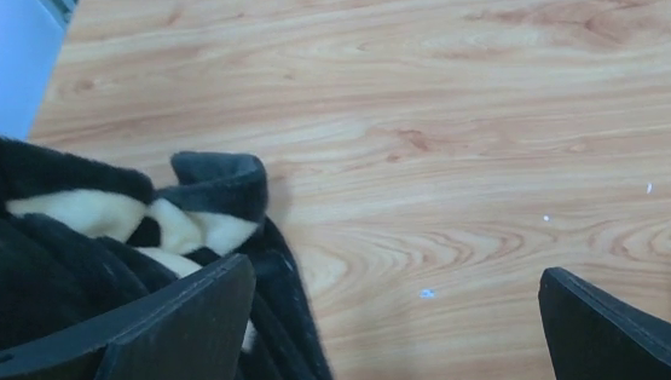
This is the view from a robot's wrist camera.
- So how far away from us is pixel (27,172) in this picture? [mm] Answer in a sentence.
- Relative to the camera, pixel (27,172) sits at a depth of 224 millimeters.
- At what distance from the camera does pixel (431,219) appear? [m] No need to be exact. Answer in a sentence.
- From where the picture was taken, pixel (431,219) is about 0.31 meters away.
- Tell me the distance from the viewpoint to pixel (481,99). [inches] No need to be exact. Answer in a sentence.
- Pixel (481,99) has a depth from the camera of 14 inches.
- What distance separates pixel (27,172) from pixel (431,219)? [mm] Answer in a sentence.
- The 3D distance between pixel (27,172) and pixel (431,219) comes to 201 millimeters.
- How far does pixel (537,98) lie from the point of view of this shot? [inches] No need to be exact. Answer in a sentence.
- From where the picture was taken, pixel (537,98) is about 13 inches away.
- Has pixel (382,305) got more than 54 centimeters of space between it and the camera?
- no
